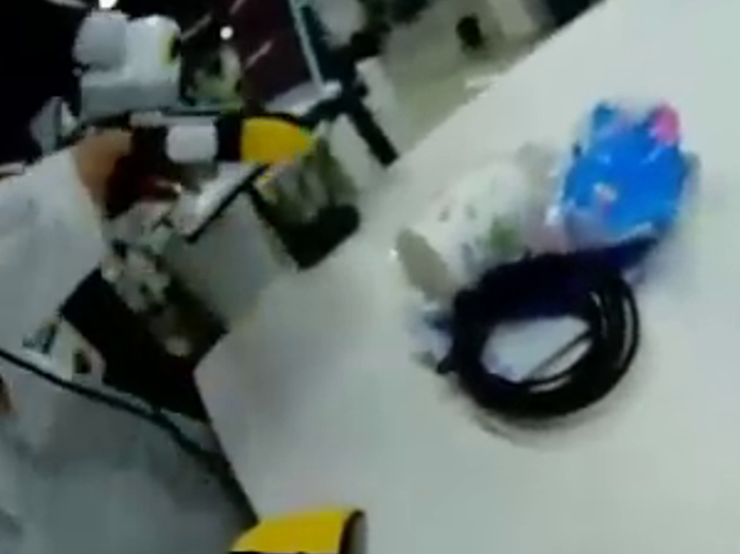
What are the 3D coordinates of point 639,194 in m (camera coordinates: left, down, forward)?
(-0.167, -0.054, 0.296)

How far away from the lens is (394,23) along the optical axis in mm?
4895

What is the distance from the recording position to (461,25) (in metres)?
4.522

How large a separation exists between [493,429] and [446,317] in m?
0.089

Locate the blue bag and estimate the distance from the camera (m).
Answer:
(624, 171), 0.315 m

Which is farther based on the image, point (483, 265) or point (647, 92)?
point (647, 92)

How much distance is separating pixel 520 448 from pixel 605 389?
2.23 inches

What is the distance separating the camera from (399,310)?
44.3 cm

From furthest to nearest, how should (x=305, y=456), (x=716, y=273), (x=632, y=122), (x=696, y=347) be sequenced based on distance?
(x=305, y=456), (x=632, y=122), (x=716, y=273), (x=696, y=347)

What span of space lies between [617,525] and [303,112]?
1.902 feet

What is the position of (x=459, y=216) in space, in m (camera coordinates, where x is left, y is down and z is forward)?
(-0.053, -0.036, 0.311)

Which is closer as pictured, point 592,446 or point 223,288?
point 592,446

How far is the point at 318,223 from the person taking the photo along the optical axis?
65.9 cm

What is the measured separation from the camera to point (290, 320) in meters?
0.572

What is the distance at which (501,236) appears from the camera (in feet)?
1.030

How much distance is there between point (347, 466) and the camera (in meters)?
0.342

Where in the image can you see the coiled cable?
(543,340)

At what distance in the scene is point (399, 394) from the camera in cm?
36.2

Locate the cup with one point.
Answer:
(471, 228)

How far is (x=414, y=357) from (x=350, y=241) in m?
0.270
